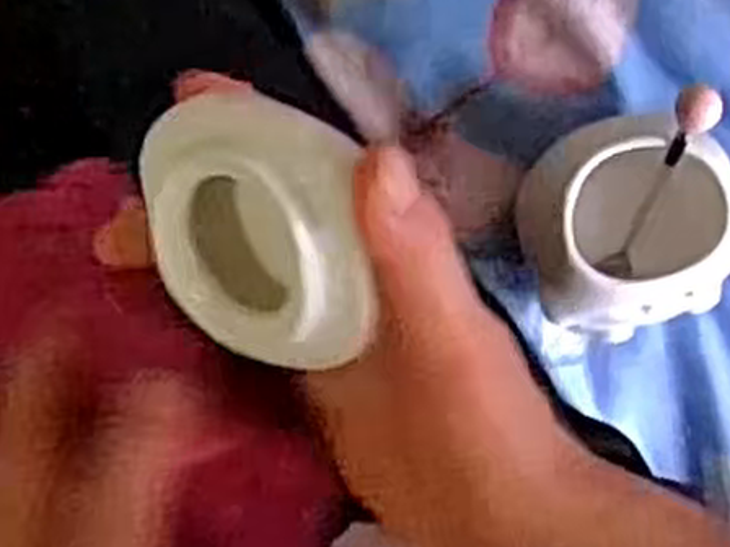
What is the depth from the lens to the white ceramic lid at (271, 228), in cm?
35.6
